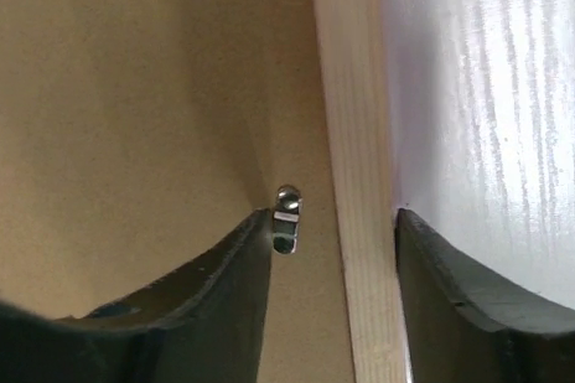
Operator: Is the spot at (286, 203) less than 0.007 m from the gripper's fingertips? Write 1 for yes and 0 for no.
Robot: 0
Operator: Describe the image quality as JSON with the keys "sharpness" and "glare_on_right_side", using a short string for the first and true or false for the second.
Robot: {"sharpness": "somewhat soft", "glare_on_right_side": true}
Operator: What is the distance between the camera and the spot at (350, 88)? (Unit: m) Just the number.
Robot: 0.130
Operator: Forward gap along the tool axis between gripper tips and the board at (108, 52)? (Unit: m) Just the number.
Robot: 0.038
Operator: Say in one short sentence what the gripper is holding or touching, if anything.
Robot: The right finger appears to be touching the edge of a pale wooden strip that lies between the two fingers.
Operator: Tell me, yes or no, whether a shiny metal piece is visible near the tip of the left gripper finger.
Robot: Yes, it is.
